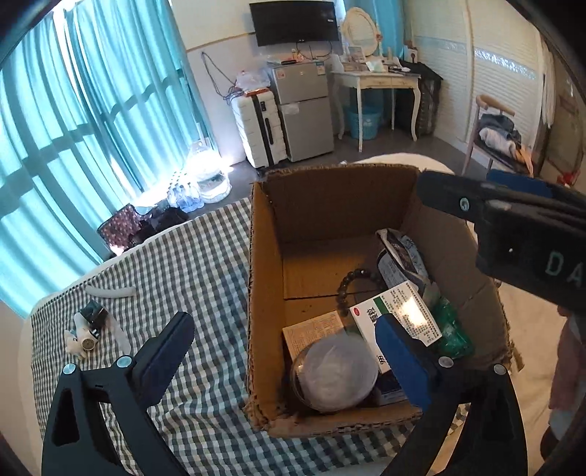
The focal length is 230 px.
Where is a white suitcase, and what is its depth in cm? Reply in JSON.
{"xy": [258, 128], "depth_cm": 139.1}
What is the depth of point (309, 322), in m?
0.268
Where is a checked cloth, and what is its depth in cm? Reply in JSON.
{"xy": [190, 256], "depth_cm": 40.9}
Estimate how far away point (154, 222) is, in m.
1.391
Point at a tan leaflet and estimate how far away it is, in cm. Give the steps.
Location: (311, 325)
Edge pixels: (286, 344), (343, 324)
Apparent span = √((343 - 286)² + (344 - 324)²) = 60 px
Real span ≈ 7.1 cm
Depth = focal length × real span / apparent span = 230 × 7.1 / 60 = 27.2 cm
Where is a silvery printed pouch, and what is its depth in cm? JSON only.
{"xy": [401, 256], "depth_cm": 24.9}
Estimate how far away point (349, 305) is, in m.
0.300
